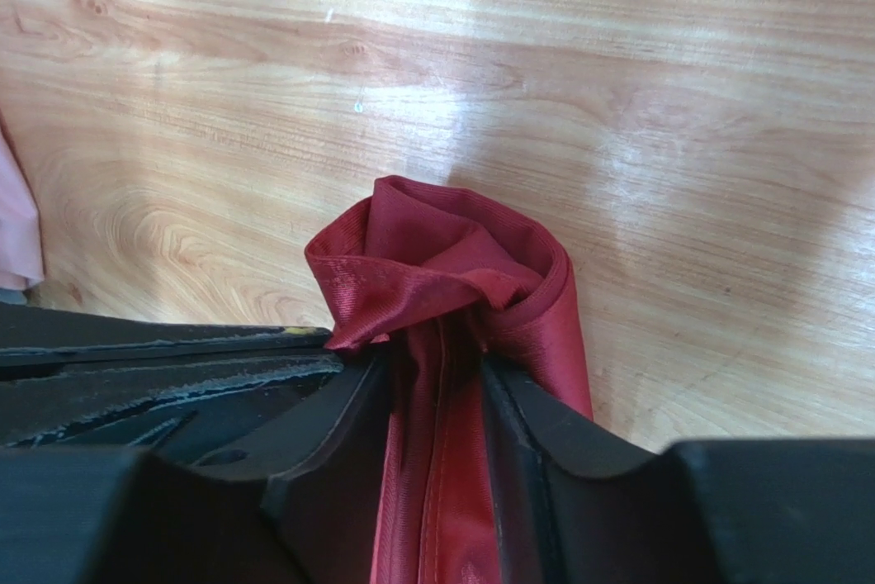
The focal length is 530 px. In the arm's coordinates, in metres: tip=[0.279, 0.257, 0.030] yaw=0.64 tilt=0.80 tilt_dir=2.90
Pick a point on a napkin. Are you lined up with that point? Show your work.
Napkin: pixel (451, 260)
Going straight down, the gripper lands at: (435, 356)
Offset right in the picture ≈ 0.011 m
Offset up in the picture ≈ 0.030 m
Picture right, in the arm's axes = (cos(yaw), sin(yaw)) = (cos(0.64), sin(0.64)) = (0.802, 0.597)
Picture up, in the arm's axes = (-sin(yaw), cos(yaw)) = (-0.597, 0.802)
Move = offset right × picture right + offset up × picture up = 0.011 × (0.802, 0.597) + 0.030 × (-0.597, 0.802) = (-0.009, 0.031) m
Target = tip + move = (0.279, 0.257) + (-0.009, 0.031) = (0.270, 0.288) m
Length of the move = √((-0.009)² + 0.031²) = 0.032 m
Lined up (within 0.02 m)? 0.032 ≥ 0.02, so no
